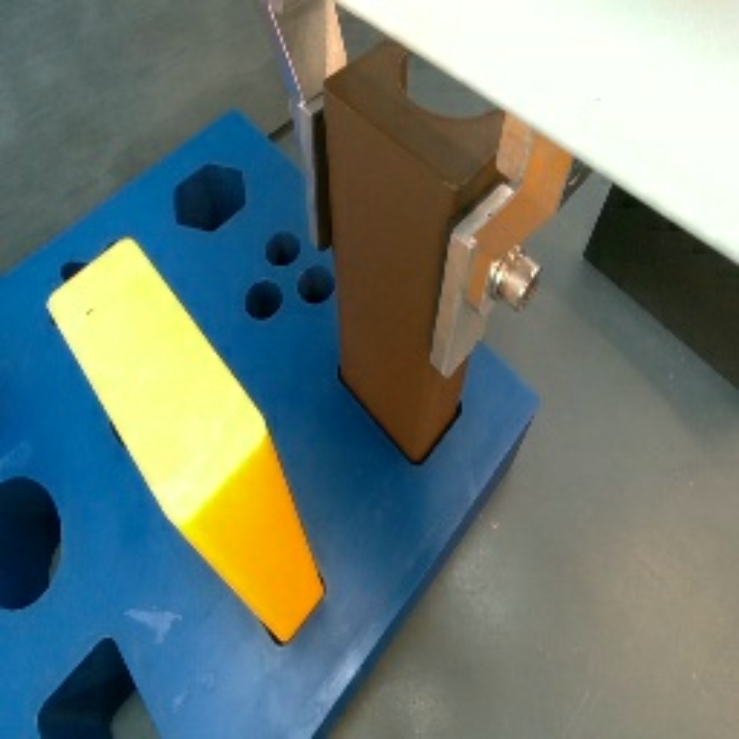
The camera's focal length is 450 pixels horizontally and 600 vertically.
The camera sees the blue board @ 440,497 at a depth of 17.8 centimetres.
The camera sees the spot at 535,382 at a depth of 25.6 centimetres.
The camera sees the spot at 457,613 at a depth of 20.7 centimetres.
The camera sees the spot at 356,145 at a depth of 12.6 centimetres.
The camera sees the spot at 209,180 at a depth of 27.4 centimetres.
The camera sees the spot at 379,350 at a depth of 16.8 centimetres.
